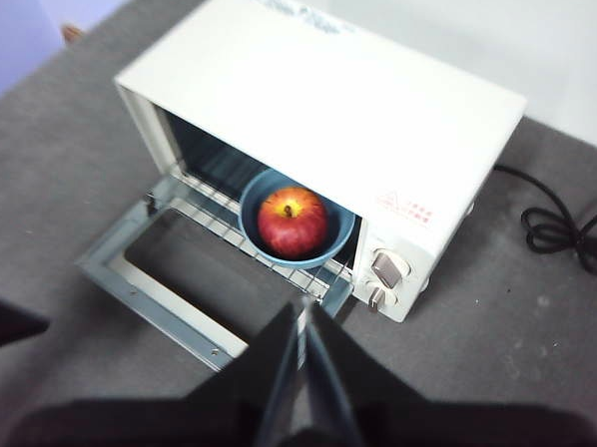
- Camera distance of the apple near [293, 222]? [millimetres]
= 442
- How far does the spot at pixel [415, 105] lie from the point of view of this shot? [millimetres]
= 407
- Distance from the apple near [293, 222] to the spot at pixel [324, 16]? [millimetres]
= 217
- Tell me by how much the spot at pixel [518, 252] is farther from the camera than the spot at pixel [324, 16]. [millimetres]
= 113
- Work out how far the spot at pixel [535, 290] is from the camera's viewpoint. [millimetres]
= 555
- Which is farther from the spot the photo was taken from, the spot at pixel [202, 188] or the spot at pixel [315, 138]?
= spot at pixel [202, 188]
